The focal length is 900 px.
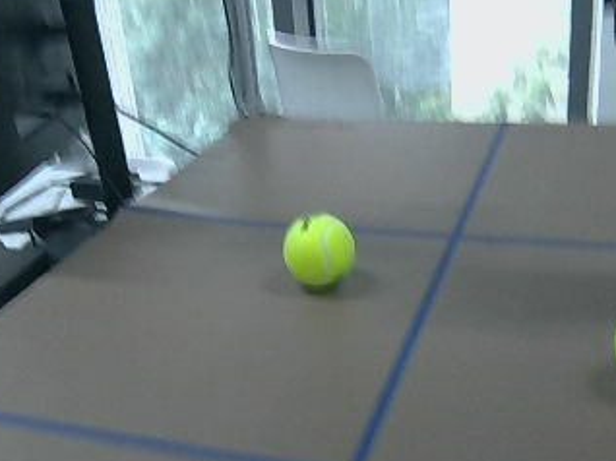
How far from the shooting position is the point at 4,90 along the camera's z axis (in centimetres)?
106.5

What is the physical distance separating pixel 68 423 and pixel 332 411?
203mm

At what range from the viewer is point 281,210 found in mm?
1055

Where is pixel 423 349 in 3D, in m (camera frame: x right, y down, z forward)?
(0.096, 0.100, 0.748)

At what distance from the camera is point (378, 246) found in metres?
0.938

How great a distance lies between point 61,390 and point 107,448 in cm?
9.9

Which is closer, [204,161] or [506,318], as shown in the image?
[506,318]

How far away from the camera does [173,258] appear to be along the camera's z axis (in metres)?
0.948

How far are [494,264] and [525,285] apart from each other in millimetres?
50

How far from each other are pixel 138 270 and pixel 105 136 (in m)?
0.305

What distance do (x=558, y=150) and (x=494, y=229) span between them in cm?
26.8

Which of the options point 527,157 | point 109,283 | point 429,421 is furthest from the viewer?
point 527,157

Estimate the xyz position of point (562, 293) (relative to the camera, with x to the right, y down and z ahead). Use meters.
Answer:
(0.230, 0.057, 0.820)

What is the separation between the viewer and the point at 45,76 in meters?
1.164

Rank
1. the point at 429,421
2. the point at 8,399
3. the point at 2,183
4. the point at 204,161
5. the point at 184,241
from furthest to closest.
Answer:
the point at 204,161
the point at 2,183
the point at 184,241
the point at 8,399
the point at 429,421

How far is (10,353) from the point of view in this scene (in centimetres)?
78.4

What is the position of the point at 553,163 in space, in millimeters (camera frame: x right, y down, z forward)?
(303, -82, 1132)

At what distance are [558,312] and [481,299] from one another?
0.069m

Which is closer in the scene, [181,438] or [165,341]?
[181,438]

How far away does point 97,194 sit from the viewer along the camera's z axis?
130.7 centimetres

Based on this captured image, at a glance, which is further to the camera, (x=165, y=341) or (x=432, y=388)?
(x=165, y=341)

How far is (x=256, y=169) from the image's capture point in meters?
1.189

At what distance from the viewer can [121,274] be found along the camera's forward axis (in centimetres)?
92.2
